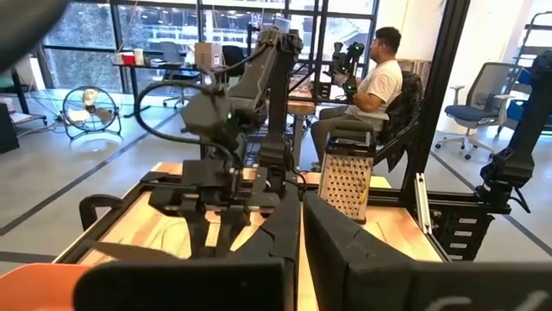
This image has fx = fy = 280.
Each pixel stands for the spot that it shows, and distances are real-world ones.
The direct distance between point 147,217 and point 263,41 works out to 18.9 inches.
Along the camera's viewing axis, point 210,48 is 146.8 inches out.
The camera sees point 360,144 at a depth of 24.9 inches.
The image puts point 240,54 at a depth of 152.1 inches.
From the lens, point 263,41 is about 21.8 inches away.
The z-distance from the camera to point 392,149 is 27.2 inches.
